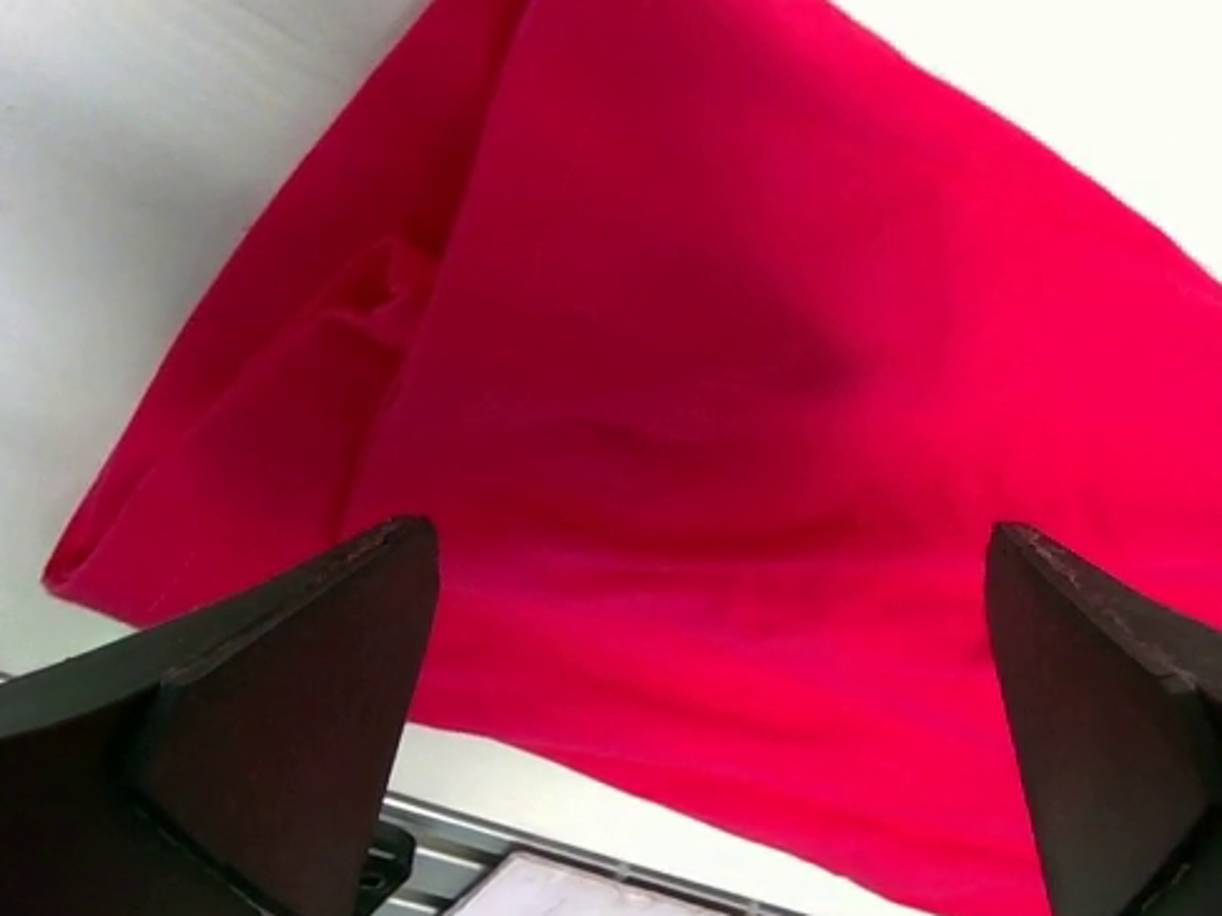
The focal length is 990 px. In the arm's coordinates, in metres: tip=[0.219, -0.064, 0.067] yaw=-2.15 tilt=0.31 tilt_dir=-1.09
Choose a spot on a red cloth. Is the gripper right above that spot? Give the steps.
Red cloth: at (651, 284)
Going straight down, the gripper lands at: (673, 355)
Gap right in the picture ~ -0.003 m
Gap up in the picture ~ 0.016 m
Picture right, in the arm's axes = (cos(yaw), sin(yaw)) = (cos(-2.15), sin(-2.15)) = (-0.547, -0.837)
Picture up, in the arm's axes = (-sin(yaw), cos(yaw)) = (0.837, -0.547)
Move = gap right * picture right + gap up * picture up = -0.003 * (-0.547, -0.837) + 0.016 * (0.837, -0.547) = (0.015, -0.006) m
Goal = tip + move = (0.219, -0.064) + (0.015, -0.006) = (0.234, -0.070) m
Length of the move = sqrt(0.015**2 + (-0.006)**2) = 0.016 m
Lined up (within 0.02 m)? 0.016 < 0.02, so yes
